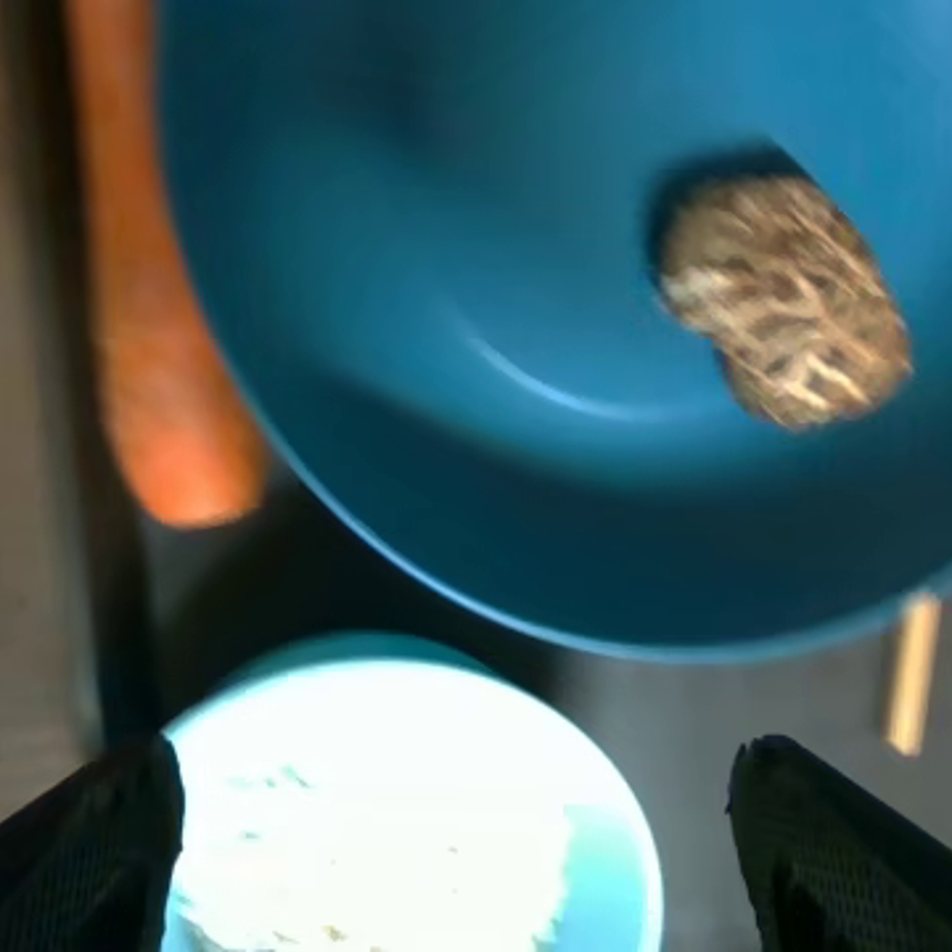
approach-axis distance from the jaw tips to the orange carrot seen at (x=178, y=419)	0.081 meters.
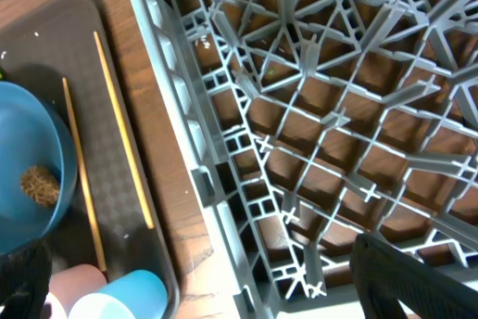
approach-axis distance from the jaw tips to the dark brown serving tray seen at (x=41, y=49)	0.331 meters.
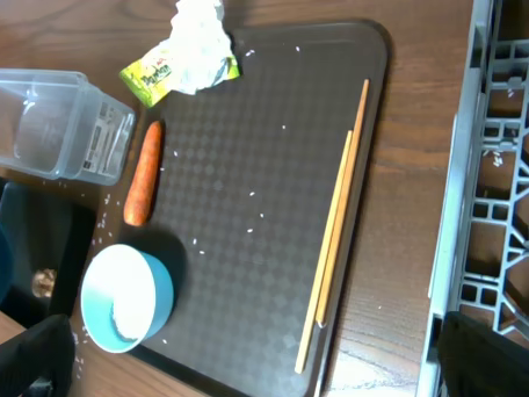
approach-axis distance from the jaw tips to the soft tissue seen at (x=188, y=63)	0.385 meters.
